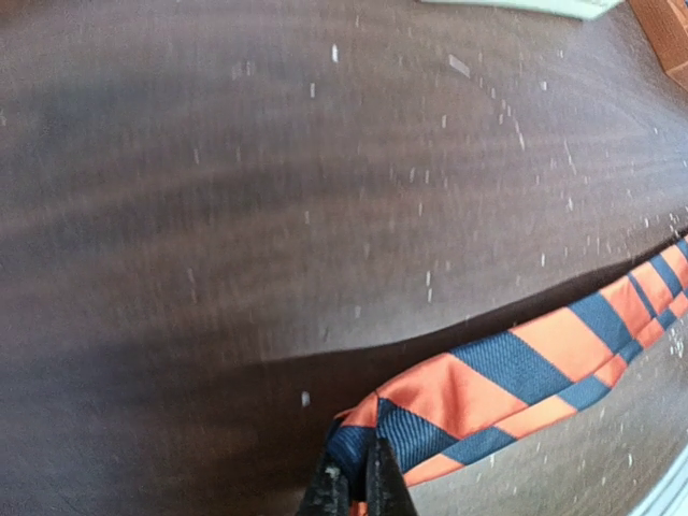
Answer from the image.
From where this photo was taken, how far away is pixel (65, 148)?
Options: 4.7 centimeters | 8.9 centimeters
8.9 centimeters
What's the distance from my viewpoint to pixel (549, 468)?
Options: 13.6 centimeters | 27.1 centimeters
13.6 centimeters
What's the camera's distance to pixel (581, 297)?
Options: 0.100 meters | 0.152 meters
0.152 meters
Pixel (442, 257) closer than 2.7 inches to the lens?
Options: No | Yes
No
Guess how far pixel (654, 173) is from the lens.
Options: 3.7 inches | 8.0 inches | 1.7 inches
8.0 inches
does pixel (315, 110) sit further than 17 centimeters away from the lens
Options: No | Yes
No
